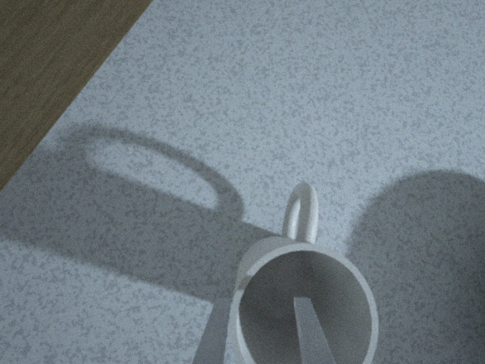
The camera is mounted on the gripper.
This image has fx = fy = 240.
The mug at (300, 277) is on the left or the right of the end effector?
Right
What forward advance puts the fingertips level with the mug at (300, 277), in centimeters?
8.1 cm
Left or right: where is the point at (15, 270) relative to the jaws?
Left
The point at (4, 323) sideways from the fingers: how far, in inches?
Left: 7.4 in
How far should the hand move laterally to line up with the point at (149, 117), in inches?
Left: 3.9 in
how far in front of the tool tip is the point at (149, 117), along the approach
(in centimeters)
14.2 cm
